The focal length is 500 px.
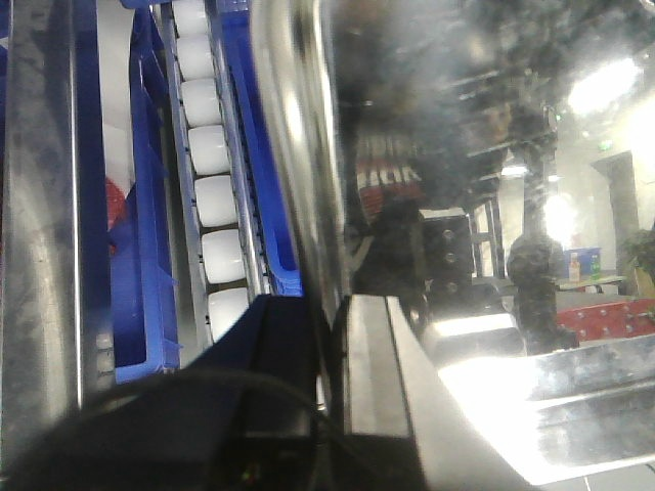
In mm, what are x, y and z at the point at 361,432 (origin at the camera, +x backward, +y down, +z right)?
(-73, 30, 7)

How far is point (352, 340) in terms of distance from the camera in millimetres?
97

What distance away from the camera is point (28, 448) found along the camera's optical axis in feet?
0.610

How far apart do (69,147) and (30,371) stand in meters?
0.122

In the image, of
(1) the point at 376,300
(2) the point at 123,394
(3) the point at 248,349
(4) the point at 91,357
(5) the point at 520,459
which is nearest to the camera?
(2) the point at 123,394

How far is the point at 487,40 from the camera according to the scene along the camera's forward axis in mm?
198

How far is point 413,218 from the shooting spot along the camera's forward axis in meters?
0.180

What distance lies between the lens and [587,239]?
0.222m

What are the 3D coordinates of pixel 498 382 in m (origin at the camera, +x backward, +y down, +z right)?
(-0.278, 0.089, 0.100)

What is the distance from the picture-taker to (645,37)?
0.228 meters

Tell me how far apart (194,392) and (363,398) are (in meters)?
0.026

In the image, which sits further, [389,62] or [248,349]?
[389,62]

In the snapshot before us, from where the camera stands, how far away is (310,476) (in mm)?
74

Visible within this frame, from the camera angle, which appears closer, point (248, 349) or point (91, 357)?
point (248, 349)

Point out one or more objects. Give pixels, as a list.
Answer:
- tray (156, 235)

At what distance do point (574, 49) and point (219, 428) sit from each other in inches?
8.32

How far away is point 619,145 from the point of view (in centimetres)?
22.6

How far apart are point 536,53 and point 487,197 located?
0.201 feet
